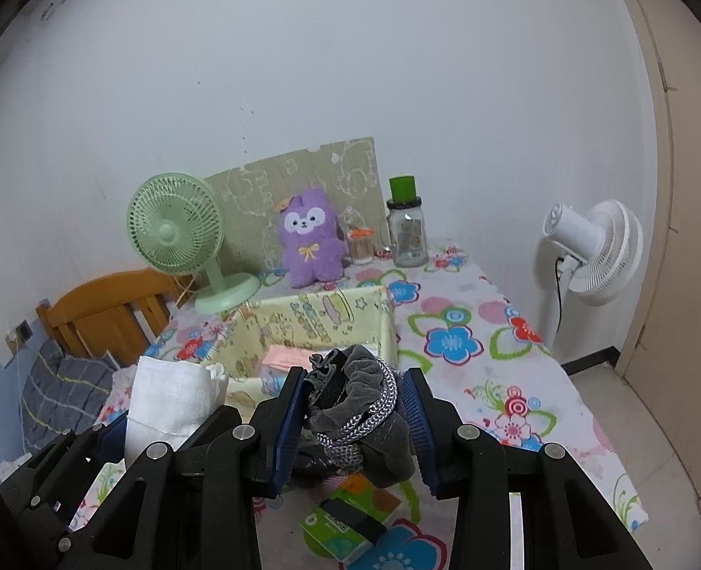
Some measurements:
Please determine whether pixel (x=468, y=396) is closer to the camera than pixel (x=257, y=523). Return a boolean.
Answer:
false
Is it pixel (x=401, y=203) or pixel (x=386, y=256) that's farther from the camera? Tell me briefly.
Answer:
Pixel (x=386, y=256) is more distant.
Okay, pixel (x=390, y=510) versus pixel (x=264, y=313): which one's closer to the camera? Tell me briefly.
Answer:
Looks like pixel (x=390, y=510).
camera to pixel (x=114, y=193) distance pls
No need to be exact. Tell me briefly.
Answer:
Estimated at 623 mm.
